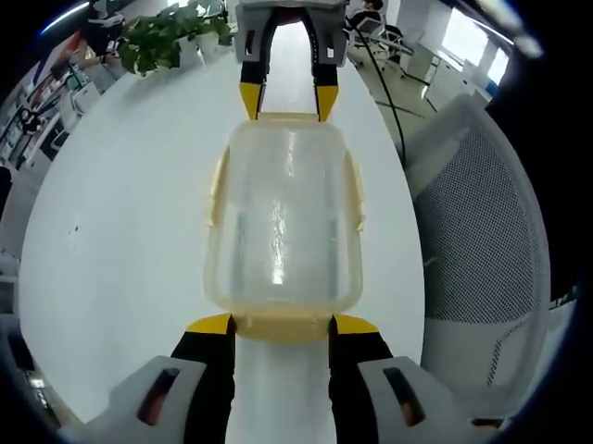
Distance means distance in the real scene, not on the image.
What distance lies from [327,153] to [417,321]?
0.759ft

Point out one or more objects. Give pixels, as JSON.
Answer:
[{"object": "white table", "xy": [120, 222]}, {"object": "clear plastic food container", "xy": [282, 220]}, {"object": "mesh chair", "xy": [482, 231]}, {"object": "potted plant", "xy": [165, 39]}]

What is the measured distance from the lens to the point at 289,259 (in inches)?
7.19

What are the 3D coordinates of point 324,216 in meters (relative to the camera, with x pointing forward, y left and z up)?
(0.198, -0.034, 0.007)

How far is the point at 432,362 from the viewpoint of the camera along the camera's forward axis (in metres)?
0.159

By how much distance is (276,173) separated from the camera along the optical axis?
0.206 metres

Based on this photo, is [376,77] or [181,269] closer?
[181,269]

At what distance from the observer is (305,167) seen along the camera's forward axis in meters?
0.210

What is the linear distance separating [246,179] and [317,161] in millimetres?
81

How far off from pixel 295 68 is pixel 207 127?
0.307 metres

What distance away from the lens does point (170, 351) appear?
161mm

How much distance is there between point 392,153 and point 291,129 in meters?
0.196

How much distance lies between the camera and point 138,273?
195 mm

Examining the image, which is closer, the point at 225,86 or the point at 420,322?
the point at 420,322

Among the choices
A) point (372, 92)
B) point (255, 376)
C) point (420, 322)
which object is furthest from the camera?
point (372, 92)

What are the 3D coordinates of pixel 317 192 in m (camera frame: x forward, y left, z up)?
(0.205, -0.028, 0.033)

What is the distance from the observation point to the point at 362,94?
362 mm

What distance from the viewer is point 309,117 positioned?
0.577 feet
